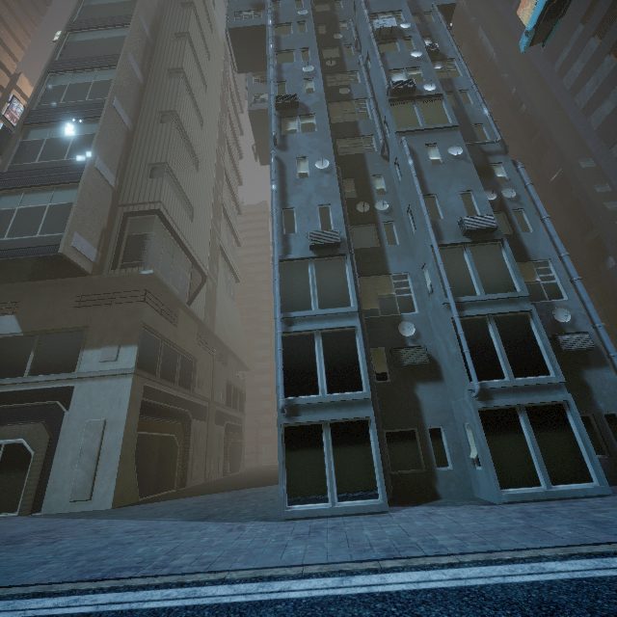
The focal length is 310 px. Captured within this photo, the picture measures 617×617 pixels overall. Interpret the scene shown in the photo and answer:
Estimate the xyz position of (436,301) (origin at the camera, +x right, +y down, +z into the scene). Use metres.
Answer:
(4.76, -0.27, 11.49)

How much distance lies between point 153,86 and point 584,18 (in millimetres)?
38656

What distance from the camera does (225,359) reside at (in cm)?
3312

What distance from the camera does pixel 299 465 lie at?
923cm

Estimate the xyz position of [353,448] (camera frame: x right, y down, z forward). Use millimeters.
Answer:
(1357, 4245, 9336)

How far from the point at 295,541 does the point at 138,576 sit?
9.64 ft

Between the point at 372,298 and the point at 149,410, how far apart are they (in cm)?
1396

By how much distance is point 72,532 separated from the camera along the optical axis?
30.4 feet

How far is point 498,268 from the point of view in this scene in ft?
38.0

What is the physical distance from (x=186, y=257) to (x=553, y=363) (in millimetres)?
25068

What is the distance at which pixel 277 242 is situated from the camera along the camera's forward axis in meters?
12.0

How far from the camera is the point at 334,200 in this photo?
1321 centimetres

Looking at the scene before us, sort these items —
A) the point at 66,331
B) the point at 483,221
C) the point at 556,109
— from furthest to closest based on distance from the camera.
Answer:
1. the point at 556,109
2. the point at 66,331
3. the point at 483,221

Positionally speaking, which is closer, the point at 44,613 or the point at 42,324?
the point at 44,613

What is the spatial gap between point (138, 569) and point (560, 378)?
39.1 feet

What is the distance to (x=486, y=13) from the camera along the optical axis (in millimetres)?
37031

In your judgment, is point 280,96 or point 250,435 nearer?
point 280,96

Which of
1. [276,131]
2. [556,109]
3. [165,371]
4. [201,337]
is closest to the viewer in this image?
[276,131]

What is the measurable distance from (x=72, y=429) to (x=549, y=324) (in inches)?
859

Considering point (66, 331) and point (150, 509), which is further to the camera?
point (66, 331)

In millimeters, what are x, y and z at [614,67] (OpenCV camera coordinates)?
(24774, -19546, 24969)

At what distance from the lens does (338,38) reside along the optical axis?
20.9 metres

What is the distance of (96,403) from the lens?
15617mm
